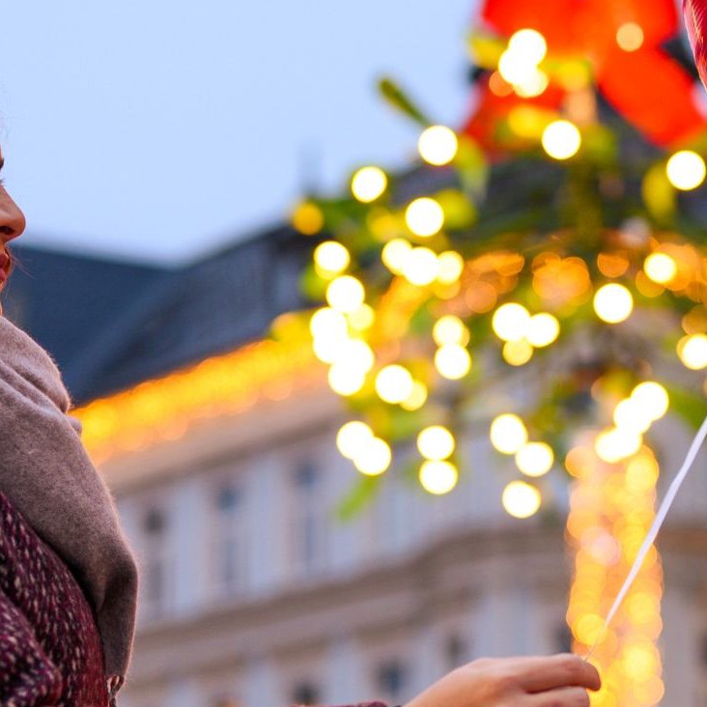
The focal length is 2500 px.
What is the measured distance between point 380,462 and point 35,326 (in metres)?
31.2

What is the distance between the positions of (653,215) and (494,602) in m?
22.2

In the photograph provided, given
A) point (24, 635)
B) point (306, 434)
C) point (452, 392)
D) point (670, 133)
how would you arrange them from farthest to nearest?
1. point (306, 434)
2. point (452, 392)
3. point (670, 133)
4. point (24, 635)

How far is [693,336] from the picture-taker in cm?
688

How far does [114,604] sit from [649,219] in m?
4.91

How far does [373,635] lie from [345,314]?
23.8m

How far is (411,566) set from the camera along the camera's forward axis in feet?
99.0

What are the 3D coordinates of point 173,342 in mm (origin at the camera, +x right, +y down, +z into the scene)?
(-2601, -160, 36010)

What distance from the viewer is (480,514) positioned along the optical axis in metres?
29.2

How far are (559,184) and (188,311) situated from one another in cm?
2947

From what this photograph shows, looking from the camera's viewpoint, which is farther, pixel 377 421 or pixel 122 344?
pixel 122 344

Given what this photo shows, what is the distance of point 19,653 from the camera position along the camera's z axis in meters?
1.87

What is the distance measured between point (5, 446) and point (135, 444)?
3368 cm

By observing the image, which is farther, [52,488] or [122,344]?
[122,344]

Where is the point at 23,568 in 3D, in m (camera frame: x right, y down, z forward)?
(-0.26, 0.17, 1.98)

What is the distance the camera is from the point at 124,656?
2.17 metres

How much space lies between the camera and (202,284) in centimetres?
3700

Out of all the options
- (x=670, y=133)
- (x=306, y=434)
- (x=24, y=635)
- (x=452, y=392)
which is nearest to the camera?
(x=24, y=635)

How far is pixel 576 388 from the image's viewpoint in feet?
24.6

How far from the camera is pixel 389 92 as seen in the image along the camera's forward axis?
666 cm

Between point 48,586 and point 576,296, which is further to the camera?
point 576,296

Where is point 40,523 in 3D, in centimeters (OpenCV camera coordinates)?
(-26, 14, 203)

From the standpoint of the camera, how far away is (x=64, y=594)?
6.64ft
